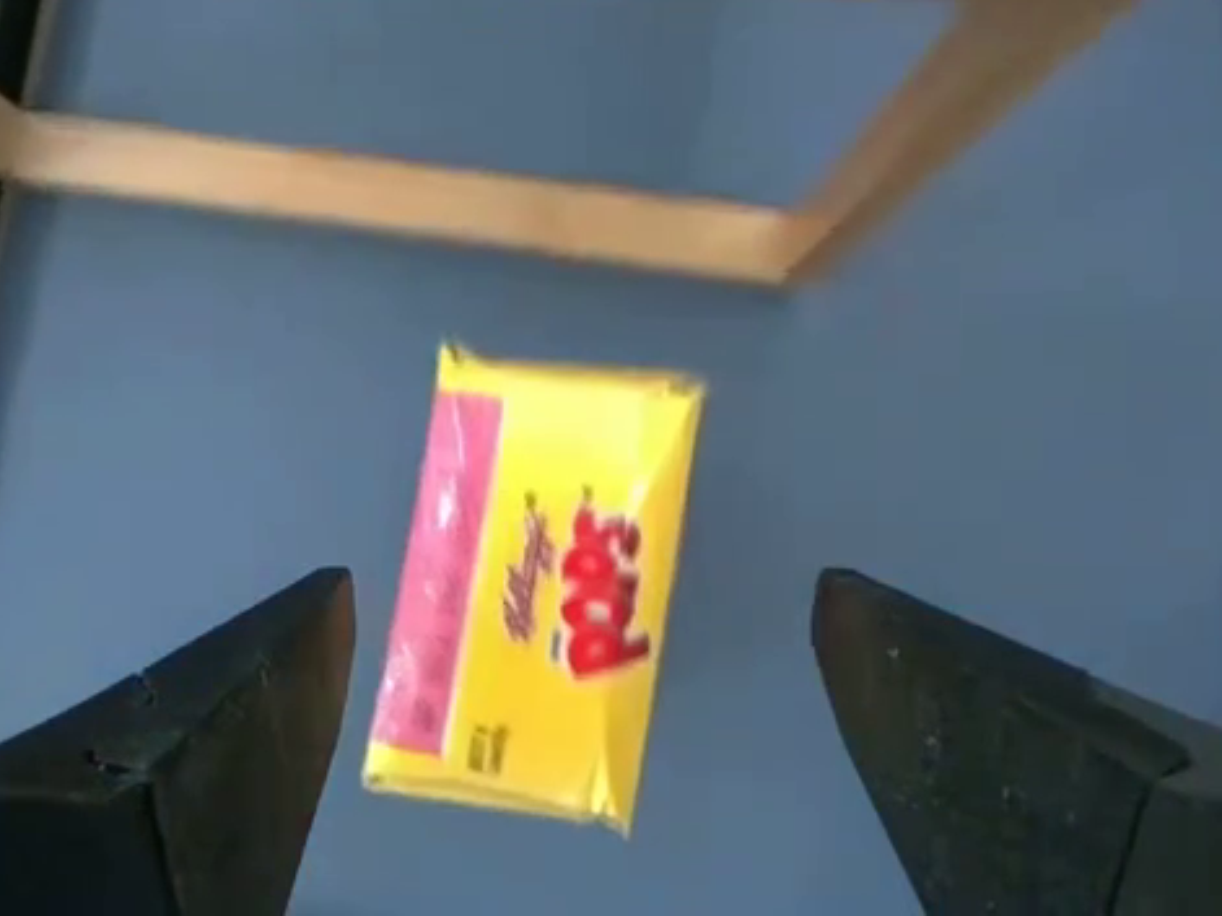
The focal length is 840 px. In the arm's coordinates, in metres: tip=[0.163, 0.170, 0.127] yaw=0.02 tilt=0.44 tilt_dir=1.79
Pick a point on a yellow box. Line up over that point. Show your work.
Yellow box: pixel (543, 592)
Spot straight below the gripper: (588, 595)
Offset right in the image ≈ -0.007 m
Offset up in the image ≈ 0.000 m
Image right, in the arm's axes = (cos(yaw), sin(yaw)) = (cos(0.02), sin(0.02)) = (1.000, 0.020)
Image up, in the arm's axes = (-sin(yaw), cos(yaw)) = (-0.020, 1.000)
Move = offset right · image right + offset up · image up = -0.007 · (1.000, 0.020) + 0.000 · (-0.020, 1.000) = (-0.007, 0.000) m
Target = tip + move = (0.163, 0.170) + (-0.007, 0.000) = (0.156, 0.170) m
Distance to move = √((-0.007)² + 0.000²) = 0.007 m
Already lined up (within 0.02 m)? 0.007 < 0.02, so yes
